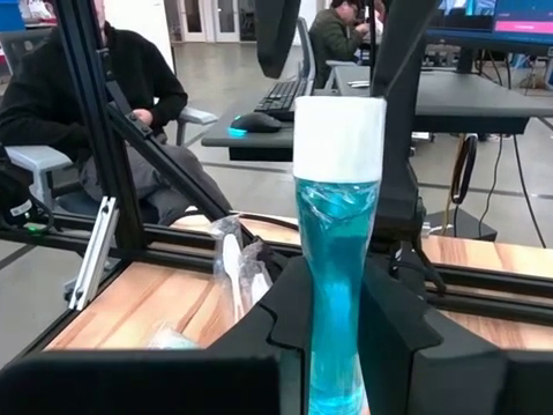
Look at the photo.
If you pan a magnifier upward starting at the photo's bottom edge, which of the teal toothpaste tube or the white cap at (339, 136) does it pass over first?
The teal toothpaste tube.

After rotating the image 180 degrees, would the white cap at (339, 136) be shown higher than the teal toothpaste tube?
No.

